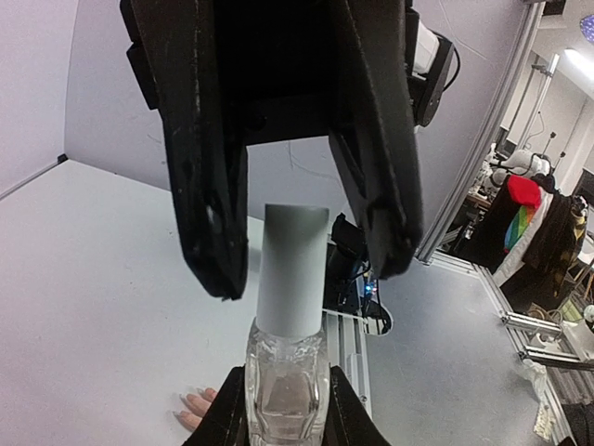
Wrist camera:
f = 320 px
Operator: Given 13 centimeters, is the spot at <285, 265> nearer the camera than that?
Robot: yes
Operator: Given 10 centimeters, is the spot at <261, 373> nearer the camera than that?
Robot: yes
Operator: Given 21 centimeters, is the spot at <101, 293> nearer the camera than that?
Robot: no
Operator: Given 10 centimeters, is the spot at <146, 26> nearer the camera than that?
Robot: yes
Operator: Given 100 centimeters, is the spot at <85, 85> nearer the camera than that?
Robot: yes
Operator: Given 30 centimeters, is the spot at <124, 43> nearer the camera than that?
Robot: no
